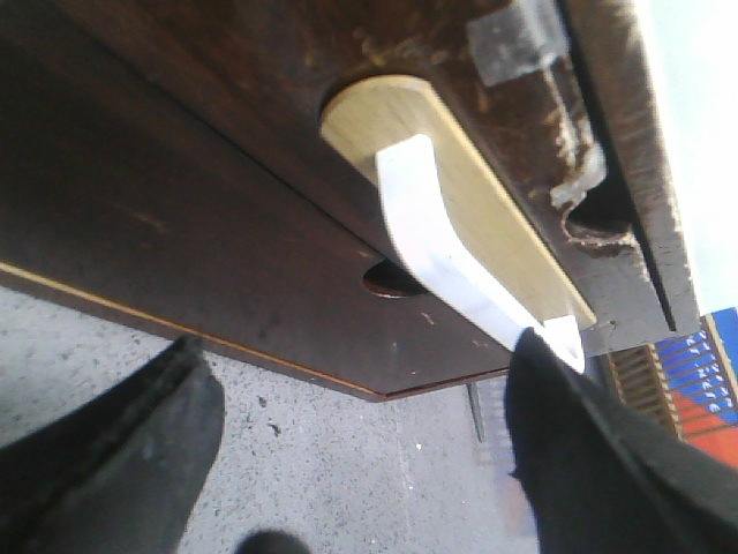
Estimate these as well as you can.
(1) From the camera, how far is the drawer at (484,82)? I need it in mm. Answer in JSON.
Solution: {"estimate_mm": 128}
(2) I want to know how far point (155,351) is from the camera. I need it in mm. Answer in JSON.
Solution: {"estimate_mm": 244}
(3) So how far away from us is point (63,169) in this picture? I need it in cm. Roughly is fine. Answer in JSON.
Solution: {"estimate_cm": 15}
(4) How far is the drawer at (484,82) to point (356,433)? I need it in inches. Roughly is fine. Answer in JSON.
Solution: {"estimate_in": 11}
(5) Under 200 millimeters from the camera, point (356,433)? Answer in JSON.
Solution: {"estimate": false}
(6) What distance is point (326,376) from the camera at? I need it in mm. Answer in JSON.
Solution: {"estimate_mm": 327}
